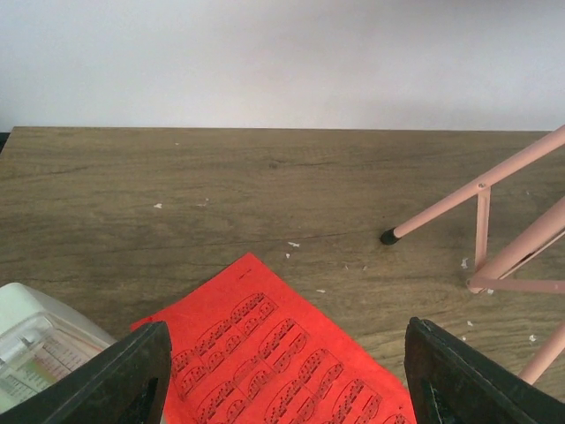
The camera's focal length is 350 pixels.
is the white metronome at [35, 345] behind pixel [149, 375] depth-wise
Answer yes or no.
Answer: Yes
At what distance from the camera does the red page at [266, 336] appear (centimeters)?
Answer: It's about 36.5 cm away.
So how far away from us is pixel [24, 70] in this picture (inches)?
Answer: The depth is 17.8 in.
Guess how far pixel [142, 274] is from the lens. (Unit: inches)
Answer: Estimated at 15.4 in.
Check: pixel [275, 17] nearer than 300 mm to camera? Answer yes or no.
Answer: No
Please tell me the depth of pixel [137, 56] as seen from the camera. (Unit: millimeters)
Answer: It's about 464 mm away.
